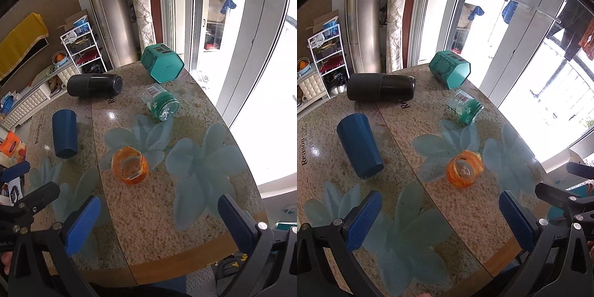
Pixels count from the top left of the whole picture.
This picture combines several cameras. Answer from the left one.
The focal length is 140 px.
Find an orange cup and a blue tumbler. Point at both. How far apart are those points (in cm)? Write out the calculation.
Orange cup: pixel (129, 168), depth ≈ 27.5 cm
Blue tumbler: pixel (64, 136), depth ≈ 28.5 cm
Gap across the image ≈ 18.8 cm
Depth gap = 28.5 − 27.5 = 1.0 cm
Straight-line distance = √(gap across the image² + depth gap²) = √(18.8² + 1.0²) = 18.8 cm
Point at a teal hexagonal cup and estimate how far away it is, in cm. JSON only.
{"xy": [162, 63], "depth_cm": 32.0}
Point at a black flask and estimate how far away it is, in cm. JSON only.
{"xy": [95, 86], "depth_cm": 33.5}
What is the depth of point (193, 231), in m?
0.248
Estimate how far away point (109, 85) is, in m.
0.333
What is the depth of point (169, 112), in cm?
31.5
